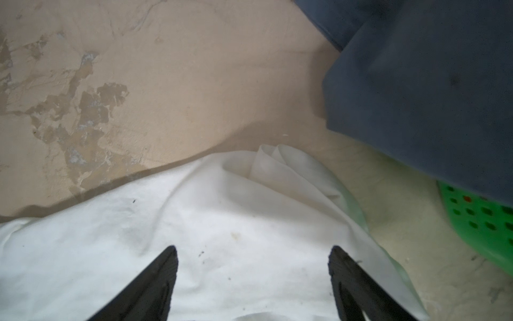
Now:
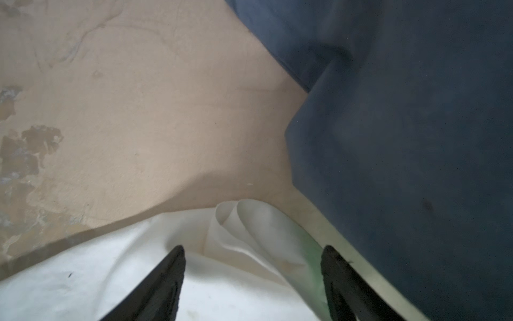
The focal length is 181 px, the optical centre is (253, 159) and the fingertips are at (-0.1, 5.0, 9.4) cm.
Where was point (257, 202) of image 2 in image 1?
[293, 148]
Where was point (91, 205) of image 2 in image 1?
[148, 149]
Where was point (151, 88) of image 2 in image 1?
[203, 52]
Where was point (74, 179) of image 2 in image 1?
[136, 127]
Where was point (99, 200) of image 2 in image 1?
[155, 145]
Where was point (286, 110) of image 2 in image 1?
[320, 69]
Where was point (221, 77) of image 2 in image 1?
[264, 41]
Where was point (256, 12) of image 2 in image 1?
out of view
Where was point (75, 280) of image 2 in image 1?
[138, 206]
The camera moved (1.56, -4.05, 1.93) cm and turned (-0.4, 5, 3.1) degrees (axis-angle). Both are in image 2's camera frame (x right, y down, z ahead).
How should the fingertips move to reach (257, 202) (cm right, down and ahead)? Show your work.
Same point in image 1: (293, 148)
Lens distortion: small
With the camera's turn undone = (293, 148) rotated by (0.4, -5, -3.1) degrees = (276, 145)
Parallax in y = 145 − 202 = -57 px
Pixels from centre = 145 − 159 = -14 px
Depth = (focal length × move down − pixels from centre × move ahead) / parallax = (181 × (-4.05) − (-14) × 1.93) / (-57) = (-733.05 − (-27.02)) / (-57) = -706.03 / (-57) = 12.4 cm
Right of the camera ≈ 0.2 cm
Down from the camera ≈ 2.8 cm
From the fingertips = (right, down, depth) − fingertips = (0.2, 2.8, 12.4) − (-0.1, 5.0, 9.4) = (0.3, -2.2, 3.0) cm
Between the fingers? no
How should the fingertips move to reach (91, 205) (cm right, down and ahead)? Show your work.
Same point in image 1: (148, 149)
Lens distortion: small
With the camera's turn undone = (148, 149) rotated by (0.4, -5, -3.1) degrees = (125, 154)
Parallax in y = 154 − 205 = -51 px
Pixels from centre = 154 − 159 = -5 px
Depth = (focal length × move down − pixels from centre × move ahead) / parallax = (181 × (-4.05) − (-5) × 1.93) / (-51) = (-733.05 − (-9.65)) / (-51) = -723.4 / (-51) = 14.2 cm
Right of the camera ≈ -12.9 cm
Down from the camera ≈ 3.5 cm
From the fingertips = (right, down, depth) − fingertips = (-12.9, 3.5, 14.2) − (-0.1, 5.0, 9.4) = (-12.8, -1.5, 4.8) cm
Between the fingers? no
